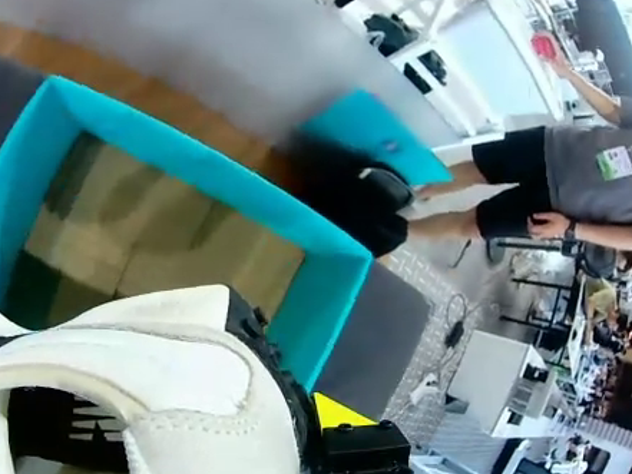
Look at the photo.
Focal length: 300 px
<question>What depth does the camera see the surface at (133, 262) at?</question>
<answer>approx. 0.314 meters</answer>
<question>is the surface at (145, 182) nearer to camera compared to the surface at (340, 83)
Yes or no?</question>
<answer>yes</answer>
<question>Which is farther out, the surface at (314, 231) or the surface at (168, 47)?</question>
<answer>the surface at (168, 47)</answer>
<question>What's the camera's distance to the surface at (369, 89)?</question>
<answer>approx. 0.713 meters</answer>
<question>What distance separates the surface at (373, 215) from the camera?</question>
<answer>approx. 1.028 meters</answer>
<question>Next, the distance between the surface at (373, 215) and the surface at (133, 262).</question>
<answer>approx. 0.831 meters</answer>
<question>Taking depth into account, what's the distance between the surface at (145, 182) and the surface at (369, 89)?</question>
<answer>approx. 0.610 meters</answer>
